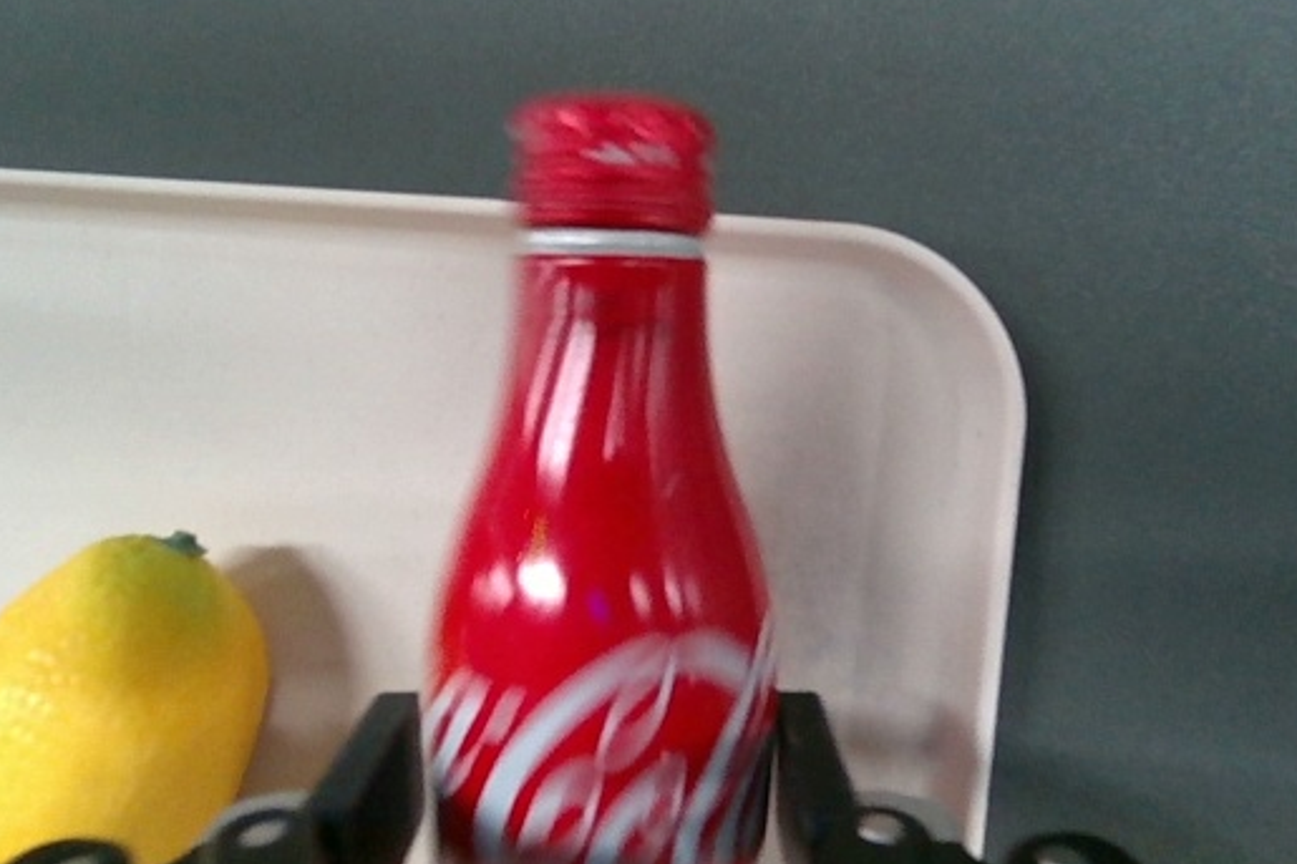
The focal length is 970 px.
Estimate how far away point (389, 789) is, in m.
0.130
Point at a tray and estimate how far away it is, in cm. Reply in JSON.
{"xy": [76, 358], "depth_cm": 22.1}
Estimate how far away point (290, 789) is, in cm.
20.3
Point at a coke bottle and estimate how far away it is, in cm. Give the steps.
Position in the image: (603, 653)
Edges: (457, 551), (756, 551)
Size in pixels = 756 - 457 = 299 px
Actual size ~ 3.7 cm
Distance = focal length * actual size / size in pixels = 970 * 3.7 / 299 = 12.0 cm
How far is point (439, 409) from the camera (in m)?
0.206
